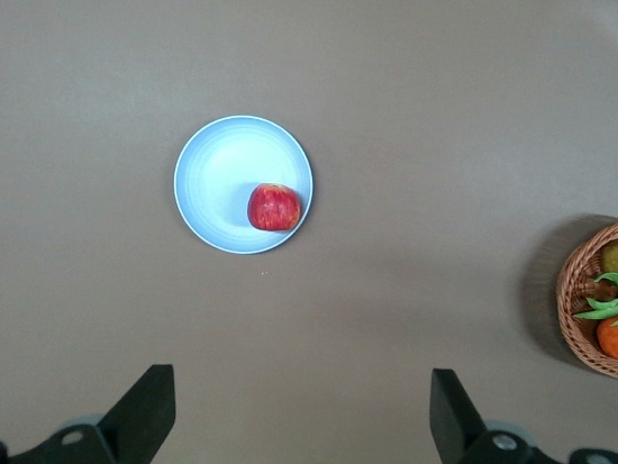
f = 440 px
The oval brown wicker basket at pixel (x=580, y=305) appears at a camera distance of 25.7 inches.
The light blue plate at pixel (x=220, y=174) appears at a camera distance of 25.5 inches.
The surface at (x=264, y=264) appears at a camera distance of 26.5 inches.
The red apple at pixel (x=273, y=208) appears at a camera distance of 23.3 inches.
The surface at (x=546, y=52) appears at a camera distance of 25.1 inches.
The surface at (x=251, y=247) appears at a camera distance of 25.6 inches.
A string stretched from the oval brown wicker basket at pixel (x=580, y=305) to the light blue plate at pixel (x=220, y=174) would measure 23.1 inches.
